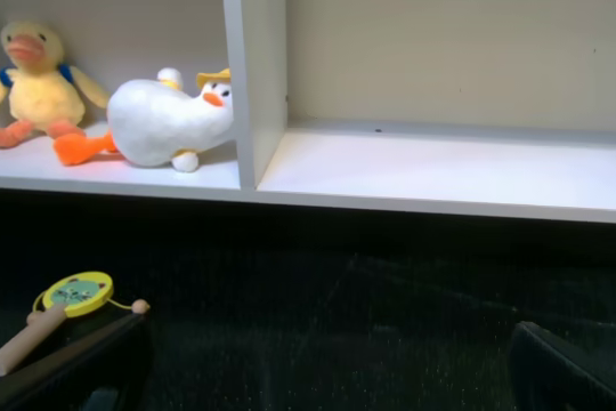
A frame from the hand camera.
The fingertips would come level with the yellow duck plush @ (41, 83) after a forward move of 12.5in.
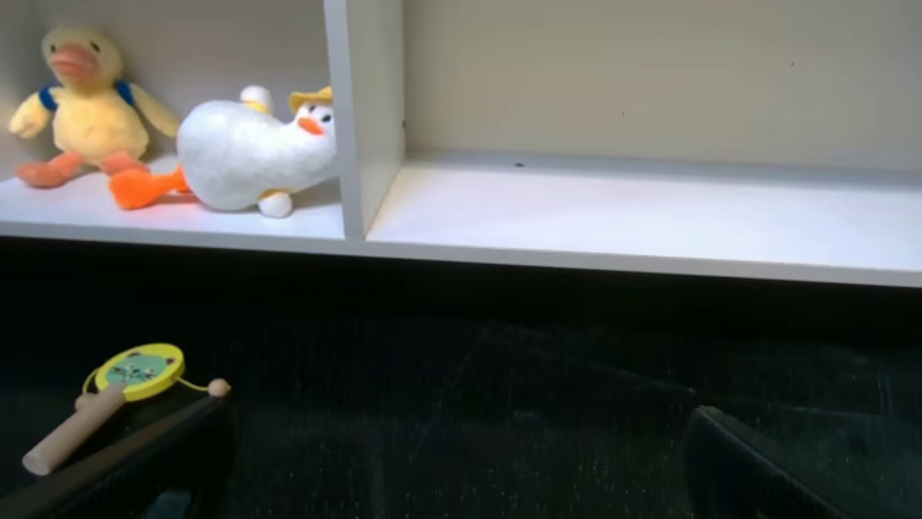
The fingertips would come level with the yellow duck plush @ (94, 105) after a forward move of 12.5in.
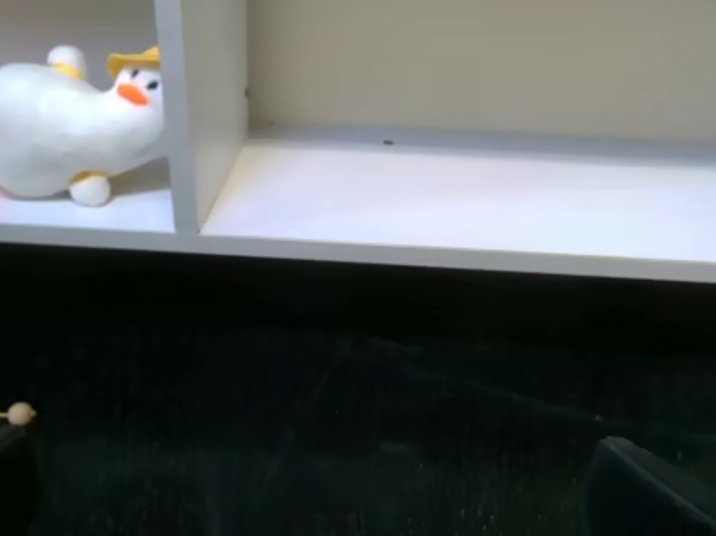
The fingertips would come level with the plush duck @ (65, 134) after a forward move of 9.2in.
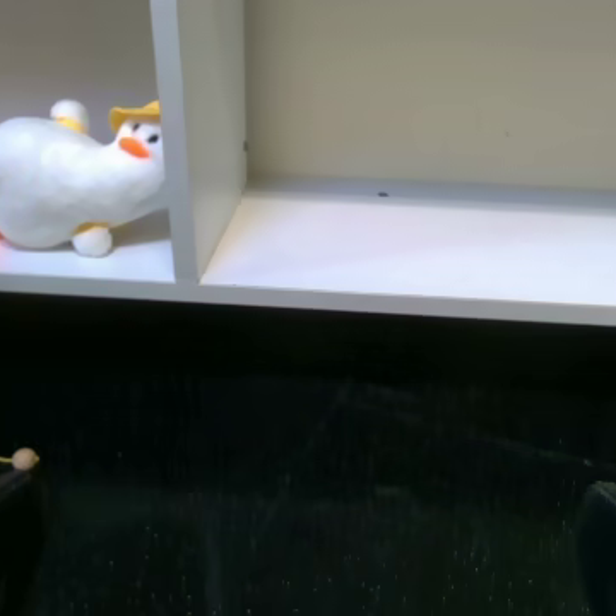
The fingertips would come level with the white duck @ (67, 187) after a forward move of 9.1in.
